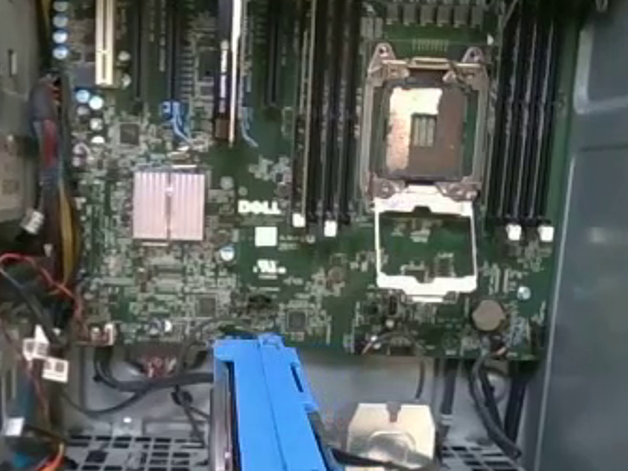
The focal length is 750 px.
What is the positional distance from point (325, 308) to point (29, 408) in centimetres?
19.9

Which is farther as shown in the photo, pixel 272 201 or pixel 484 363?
pixel 484 363

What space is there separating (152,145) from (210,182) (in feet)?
0.14

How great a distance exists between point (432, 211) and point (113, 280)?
0.21m

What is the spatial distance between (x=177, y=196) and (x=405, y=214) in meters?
0.15

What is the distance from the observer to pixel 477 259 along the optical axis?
50.8 centimetres

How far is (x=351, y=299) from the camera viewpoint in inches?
19.48

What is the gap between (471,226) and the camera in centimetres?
50.3

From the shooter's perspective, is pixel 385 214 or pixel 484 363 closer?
pixel 385 214

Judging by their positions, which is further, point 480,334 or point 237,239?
point 480,334

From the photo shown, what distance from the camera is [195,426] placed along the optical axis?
48.7 cm

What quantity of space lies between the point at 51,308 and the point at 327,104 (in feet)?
0.69

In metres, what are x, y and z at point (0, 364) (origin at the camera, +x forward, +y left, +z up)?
(0.368, 0.164, -0.067)

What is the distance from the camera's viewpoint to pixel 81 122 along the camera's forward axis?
0.46 m

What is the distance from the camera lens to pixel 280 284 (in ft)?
1.60

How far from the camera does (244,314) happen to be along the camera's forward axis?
1.590ft

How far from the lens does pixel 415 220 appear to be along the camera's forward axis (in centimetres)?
49.7

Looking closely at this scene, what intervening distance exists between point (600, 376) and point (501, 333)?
0.08m

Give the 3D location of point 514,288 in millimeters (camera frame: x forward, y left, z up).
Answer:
(515, -132, -36)

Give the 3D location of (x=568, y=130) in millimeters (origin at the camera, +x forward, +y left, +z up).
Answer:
(509, -160, 65)

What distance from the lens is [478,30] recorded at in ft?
1.62
